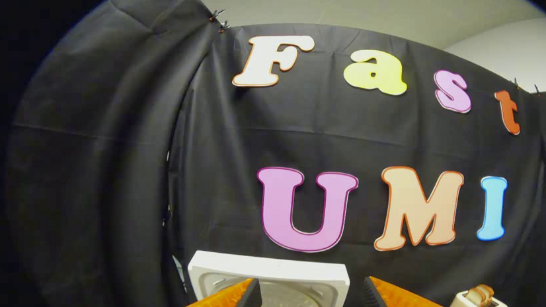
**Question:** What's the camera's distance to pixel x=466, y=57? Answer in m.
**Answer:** ~0.54 m

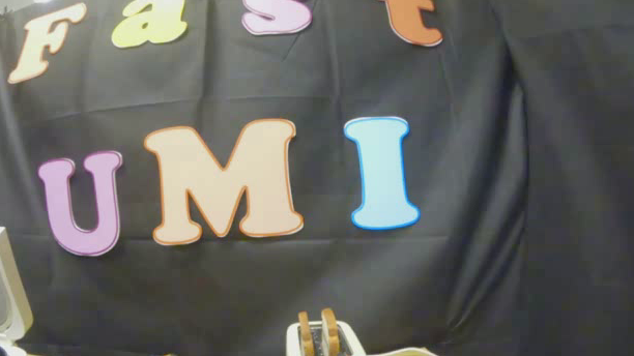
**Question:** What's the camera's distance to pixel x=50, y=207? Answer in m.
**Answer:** ~0.66 m

